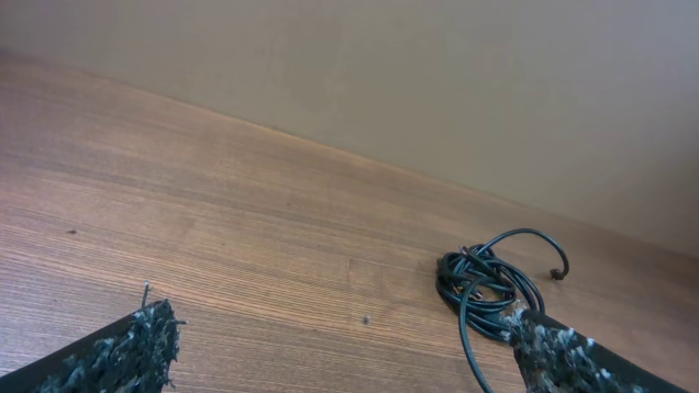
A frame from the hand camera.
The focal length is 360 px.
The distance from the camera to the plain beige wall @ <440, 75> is 57 cm.
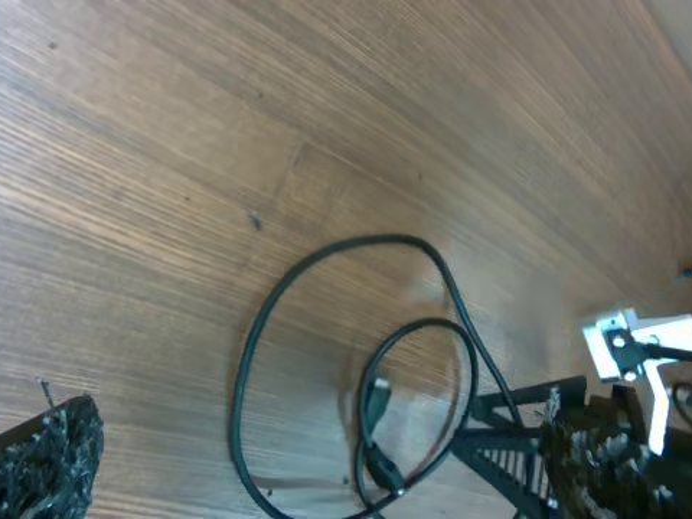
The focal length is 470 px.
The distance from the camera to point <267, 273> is 28 cm.
